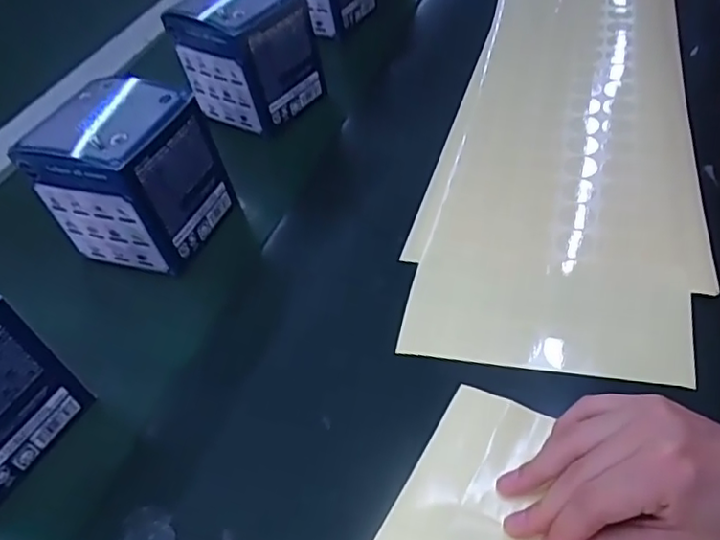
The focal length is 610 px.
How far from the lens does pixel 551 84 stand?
0.95 meters

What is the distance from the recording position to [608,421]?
0.27m

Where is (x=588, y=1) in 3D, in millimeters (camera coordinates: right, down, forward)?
(304, -355, 786)

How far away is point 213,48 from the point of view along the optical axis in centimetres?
49.6

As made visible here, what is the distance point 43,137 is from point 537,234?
1.931 feet

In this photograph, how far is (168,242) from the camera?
1.391ft

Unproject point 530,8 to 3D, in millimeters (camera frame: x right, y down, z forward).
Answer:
(226, -342, 789)

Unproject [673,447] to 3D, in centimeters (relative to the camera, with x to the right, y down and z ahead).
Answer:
(12.2, 6.9, 22.0)

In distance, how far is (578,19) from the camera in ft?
2.69

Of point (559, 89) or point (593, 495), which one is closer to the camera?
point (593, 495)

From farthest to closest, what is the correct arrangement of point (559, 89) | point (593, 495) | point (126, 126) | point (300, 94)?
1. point (559, 89)
2. point (300, 94)
3. point (126, 126)
4. point (593, 495)

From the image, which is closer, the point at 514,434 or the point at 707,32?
the point at 514,434

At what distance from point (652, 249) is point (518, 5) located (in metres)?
0.36

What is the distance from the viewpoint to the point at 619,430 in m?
0.26

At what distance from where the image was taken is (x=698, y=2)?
88.4 cm

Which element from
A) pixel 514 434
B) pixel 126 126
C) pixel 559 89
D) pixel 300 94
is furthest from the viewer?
pixel 559 89

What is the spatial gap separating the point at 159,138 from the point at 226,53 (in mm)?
127

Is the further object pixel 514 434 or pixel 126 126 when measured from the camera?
pixel 126 126

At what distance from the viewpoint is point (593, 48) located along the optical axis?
3.003 feet

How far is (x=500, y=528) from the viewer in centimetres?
27.0

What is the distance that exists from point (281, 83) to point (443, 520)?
14.84 inches

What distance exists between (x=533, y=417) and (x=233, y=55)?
349 millimetres

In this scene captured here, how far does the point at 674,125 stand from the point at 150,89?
0.67 metres
